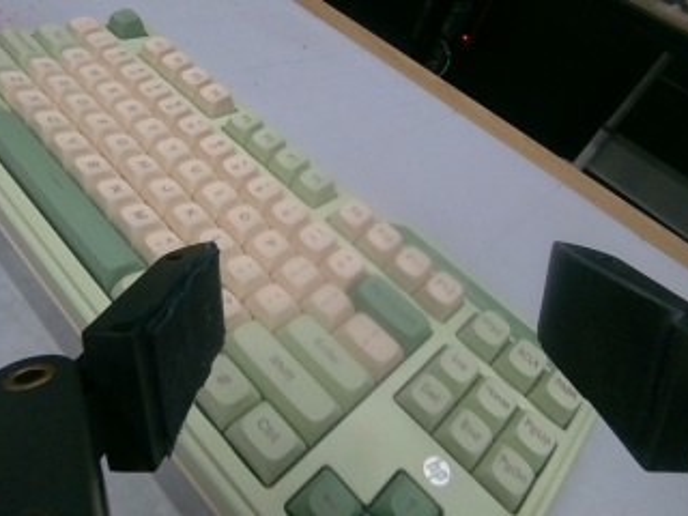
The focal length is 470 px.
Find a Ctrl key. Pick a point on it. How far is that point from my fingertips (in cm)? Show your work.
Where the fingertips would meet: pixel (382, 285), depth: about 11.2 cm
Ctrl key: pixel (261, 437), depth: about 15.1 cm
Forward = object depth - fingertip depth = 15.1 - 11.2 = 3.9 cm
Right of the fingertips: about -3.6 cm
Down from the fingertips: about 5.2 cm
Straight-line distance = sqrt(forward^2 + right^2 + down^2) = sqrt(3.9^2 + (-3.6)^2 + 5.2^2) = 7.4 cm
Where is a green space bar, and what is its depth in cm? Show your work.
Position in the image: (104, 252)
Edge pixels: (38, 209), (71, 182)
Size in the image = sqrt((71 - 38)^2 + (209 - 182)^2) = 43 px
True size: about 1.7 cm
Distance = focal length * true size / size in the image = 470 * 1.7 / 43 = 18.6 cm
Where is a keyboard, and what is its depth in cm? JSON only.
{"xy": [388, 403], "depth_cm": 17.8}
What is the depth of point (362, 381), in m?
0.175
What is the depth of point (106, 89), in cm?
25.1
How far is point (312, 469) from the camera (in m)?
0.156
